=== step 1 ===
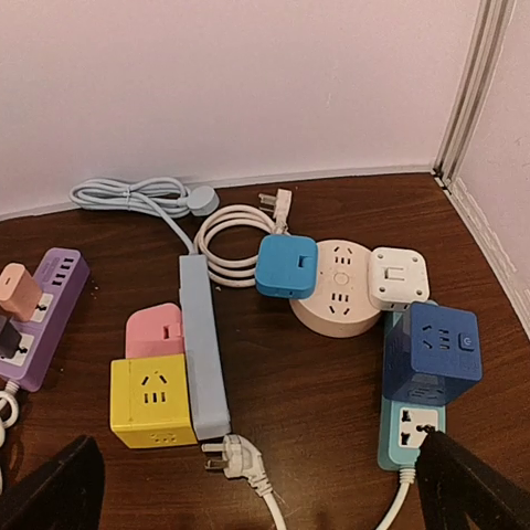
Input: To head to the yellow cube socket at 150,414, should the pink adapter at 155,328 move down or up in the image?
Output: Down
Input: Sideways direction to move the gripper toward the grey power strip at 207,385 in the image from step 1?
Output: Left
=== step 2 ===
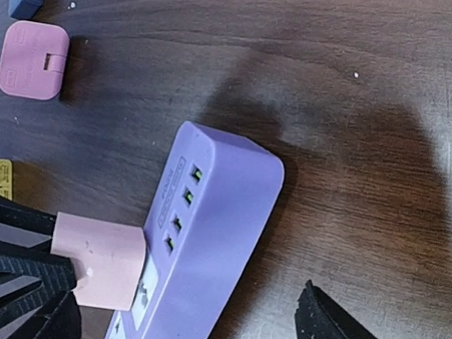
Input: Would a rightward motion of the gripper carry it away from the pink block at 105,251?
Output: Yes
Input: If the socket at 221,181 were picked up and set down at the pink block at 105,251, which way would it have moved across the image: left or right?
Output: Left
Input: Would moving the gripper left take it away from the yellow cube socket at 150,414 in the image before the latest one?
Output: No
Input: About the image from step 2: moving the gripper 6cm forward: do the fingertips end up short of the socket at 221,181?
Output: No
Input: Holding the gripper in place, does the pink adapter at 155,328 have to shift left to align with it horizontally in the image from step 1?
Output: No
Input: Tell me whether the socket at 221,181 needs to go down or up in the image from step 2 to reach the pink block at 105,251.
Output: Down
